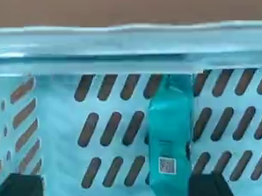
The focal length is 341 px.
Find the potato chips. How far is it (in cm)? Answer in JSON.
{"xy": [169, 140], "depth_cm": 28.9}
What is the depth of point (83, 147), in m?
0.34
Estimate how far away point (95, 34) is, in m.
0.14
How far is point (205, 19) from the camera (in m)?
0.31
